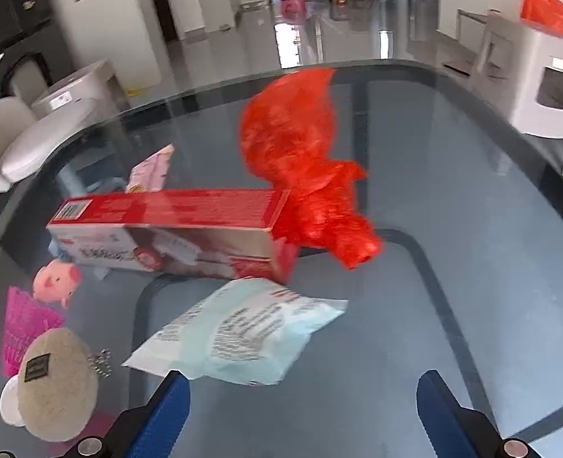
From where the picture was taken, pixel (x=236, y=103) is about 20.3 inches away.
From where the picture was taken, pixel (x=339, y=138) is about 15.2 inches away.
Between pixel (x=108, y=188) and pixel (x=300, y=203), the lens is nearest to pixel (x=300, y=203).
Measured from the camera, the closer of pixel (x=38, y=258) and pixel (x=34, y=385) is pixel (x=34, y=385).
The estimated distance from pixel (x=339, y=138) to pixel (x=34, y=385) is 14.7 inches.
Pixel (x=427, y=38) has a depth from the camera of 102.9 inches.
